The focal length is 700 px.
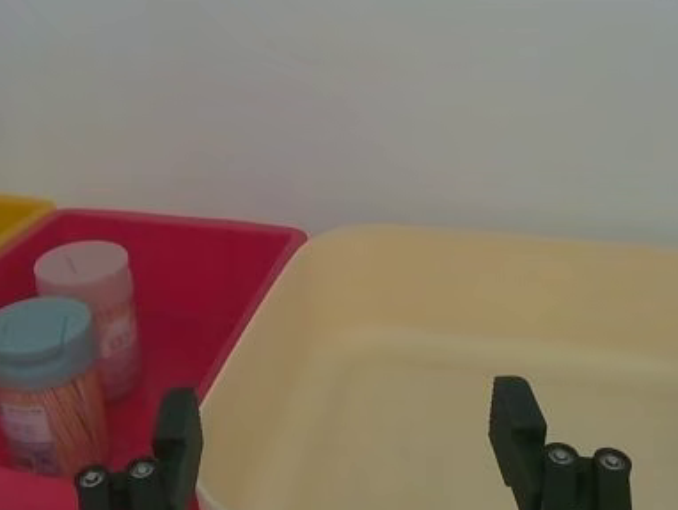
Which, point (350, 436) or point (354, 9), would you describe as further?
point (354, 9)

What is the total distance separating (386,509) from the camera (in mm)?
333

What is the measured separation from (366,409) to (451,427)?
0.048 metres

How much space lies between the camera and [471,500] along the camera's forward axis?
1.112 ft

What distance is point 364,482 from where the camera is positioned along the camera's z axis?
1.140 feet

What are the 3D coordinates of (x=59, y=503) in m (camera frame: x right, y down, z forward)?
(-0.096, 0.085, 0.237)

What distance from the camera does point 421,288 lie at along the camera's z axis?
44.4 cm

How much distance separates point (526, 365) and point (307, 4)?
278 millimetres

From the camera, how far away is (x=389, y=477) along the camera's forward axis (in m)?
0.352

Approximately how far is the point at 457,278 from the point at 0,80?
0.387 metres

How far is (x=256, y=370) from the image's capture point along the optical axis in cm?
33.2

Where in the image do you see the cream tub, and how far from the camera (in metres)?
[599, 352], 0.440 metres

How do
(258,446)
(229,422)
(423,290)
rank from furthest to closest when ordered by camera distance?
(423,290), (258,446), (229,422)

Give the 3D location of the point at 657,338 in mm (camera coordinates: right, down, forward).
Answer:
(193, 50, 431)

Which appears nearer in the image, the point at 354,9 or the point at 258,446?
the point at 258,446

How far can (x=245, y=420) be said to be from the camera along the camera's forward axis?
1.061 feet

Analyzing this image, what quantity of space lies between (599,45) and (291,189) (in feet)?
0.773

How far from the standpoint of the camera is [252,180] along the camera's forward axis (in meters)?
0.539
